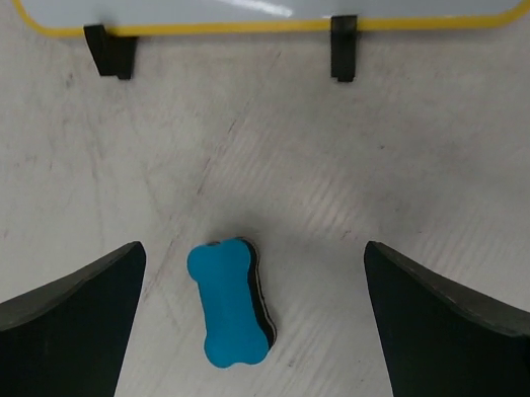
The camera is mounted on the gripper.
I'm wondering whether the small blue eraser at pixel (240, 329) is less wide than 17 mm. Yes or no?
No.

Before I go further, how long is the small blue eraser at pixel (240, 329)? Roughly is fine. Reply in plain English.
Probably 70 mm.

